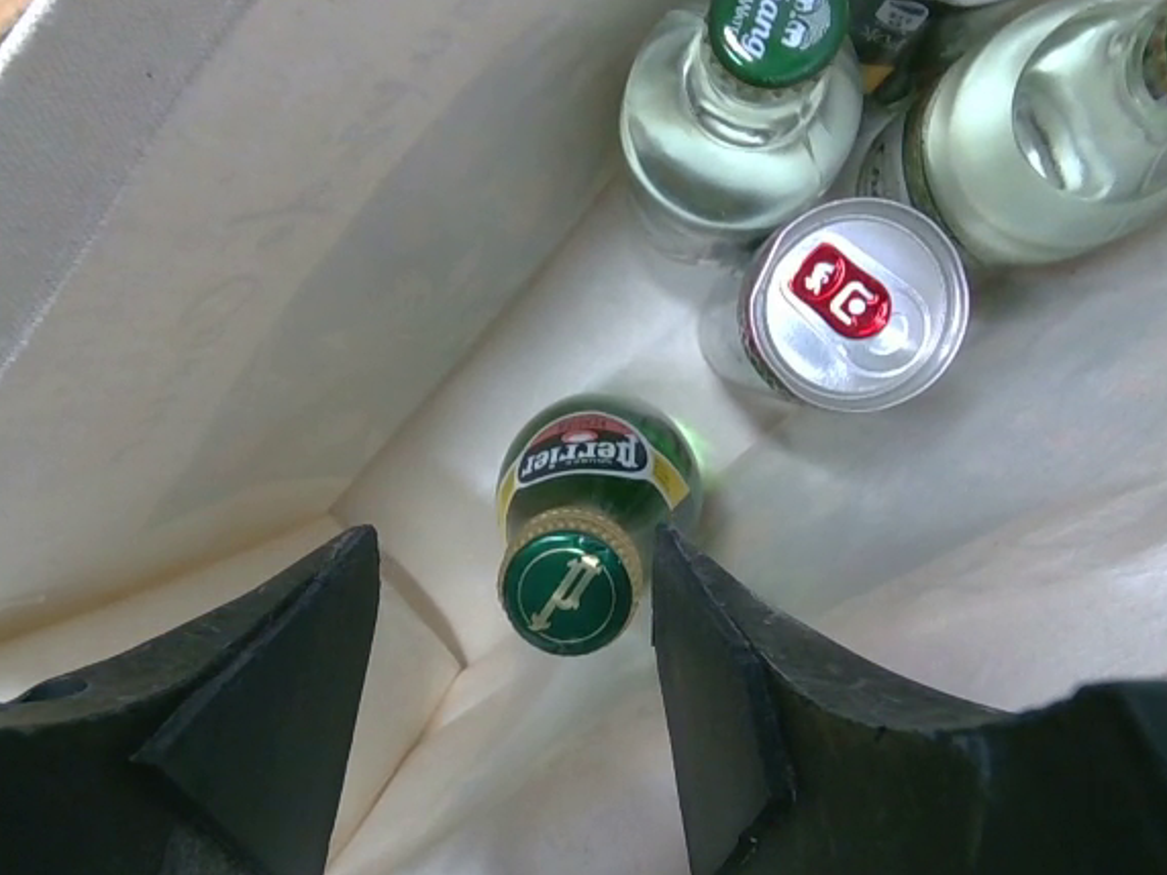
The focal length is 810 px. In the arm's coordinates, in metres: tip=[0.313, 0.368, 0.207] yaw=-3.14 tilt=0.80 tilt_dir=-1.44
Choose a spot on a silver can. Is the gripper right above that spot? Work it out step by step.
Silver can: pixel (847, 313)
Spot straight below the gripper: (518, 539)
Offset right in the image ≈ 0.072 m
Offset up in the image ≈ 0.047 m
Image right, in the arm's axes = (cos(yaw), sin(yaw)) = (cos(-3.14), sin(-3.14)) = (-1.000, -0.002)
Image up, in the arm's axes = (-sin(yaw), cos(yaw)) = (0.002, -1.000)
Move = offset right · image right + offset up · image up = 0.072 · (-1.000, -0.002) + 0.047 · (0.002, -1.000) = (-0.072, -0.047) m
Goal = tip + move = (0.313, 0.368) + (-0.072, -0.047) = (0.241, 0.321) m
Distance to move = √((-0.072)² + (-0.047)²) = 0.086 m
Lined up (within 0.02 m)? 0.086 ≥ 0.02, so no
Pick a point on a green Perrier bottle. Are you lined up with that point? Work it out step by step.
Green Perrier bottle: pixel (598, 470)
Spot straight below the gripper: (518, 539)
Offset right in the image ≈ 0.012 m
Offset up in the image ≈ 0.007 m
Image right, in the arm's axes = (cos(yaw), sin(yaw)) = (cos(-3.14), sin(-3.14)) = (-1.000, -0.002)
Image up, in the arm's axes = (-sin(yaw), cos(yaw)) = (0.002, -1.000)
Move = offset right · image right + offset up · image up = 0.012 · (-1.000, -0.002) + 0.007 · (0.002, -1.000) = (-0.012, -0.007) m
Goal = tip + move = (0.313, 0.368) + (-0.012, -0.007) = (0.301, 0.361) m
Distance to move = √((-0.012)² + (-0.007)²) = 0.014 m
Lined up (within 0.02 m)? 0.014 < 0.02, so yes
